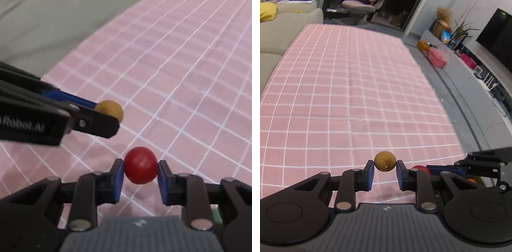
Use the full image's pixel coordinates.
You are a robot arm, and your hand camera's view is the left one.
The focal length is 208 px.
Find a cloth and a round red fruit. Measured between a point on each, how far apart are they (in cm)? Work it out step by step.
Cloth: pixel (227, 73), depth ≈ 34.3 cm
Round red fruit: pixel (140, 165), depth ≈ 14.4 cm
Offset in the image plane ≈ 18.8 cm
Depth offset = 34.3 - 14.4 = 19.9 cm
Distance = √(offset in the image plane² + depth offset²) = √(18.8² + 19.9²) = 27.4 cm
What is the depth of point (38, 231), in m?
0.048
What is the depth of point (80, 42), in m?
0.458
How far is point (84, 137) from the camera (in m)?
0.304
